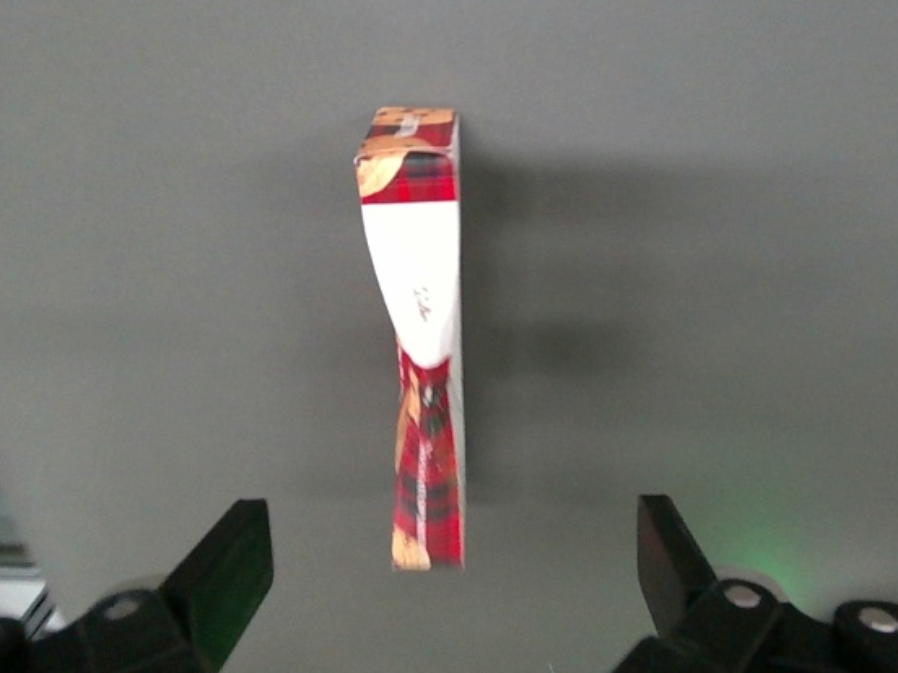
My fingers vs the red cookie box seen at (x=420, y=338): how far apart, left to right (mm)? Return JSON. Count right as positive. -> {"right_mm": -21}
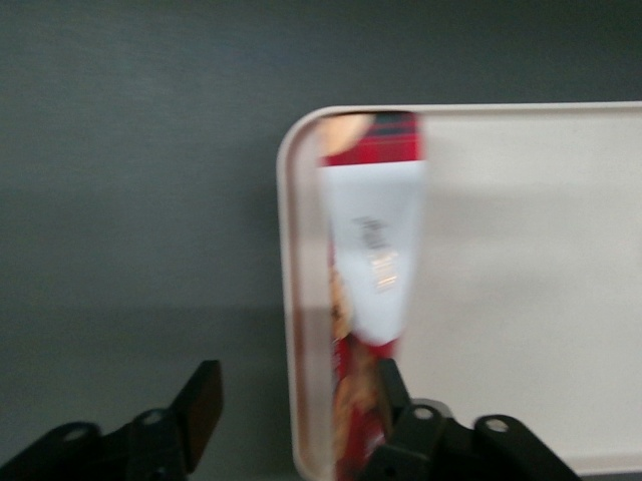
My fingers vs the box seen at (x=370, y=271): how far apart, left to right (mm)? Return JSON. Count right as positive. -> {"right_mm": 39}
